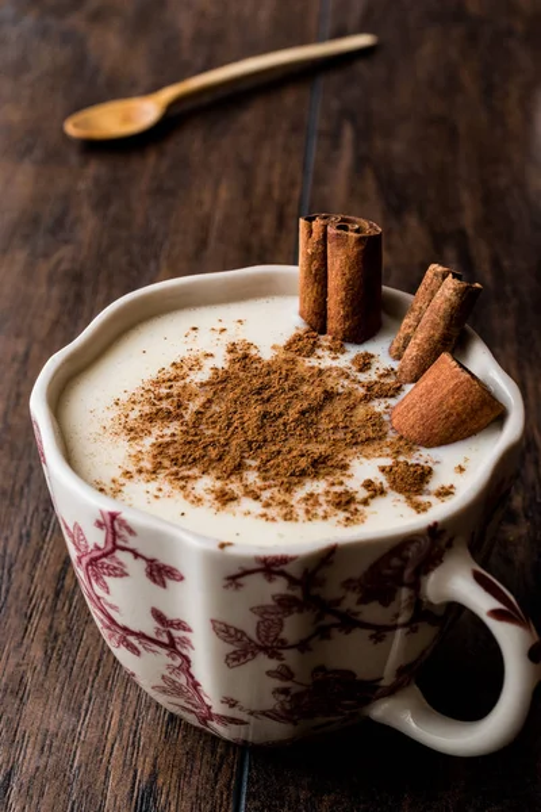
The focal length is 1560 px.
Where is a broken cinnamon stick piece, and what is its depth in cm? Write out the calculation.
Position in the image: (353, 279)
Edges: (353, 217), (355, 343)
Size in pixels = √((355 − 353)² + (343 − 217)²) = 126 px
Actual size ≈ 2.5 cm
Distance from the camera = focal length × actual size / size in pixels = 1560 × 2.5 / 126 = 31.0 cm
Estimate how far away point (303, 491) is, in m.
0.281
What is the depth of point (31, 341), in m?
0.411
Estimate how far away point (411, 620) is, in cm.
27.8
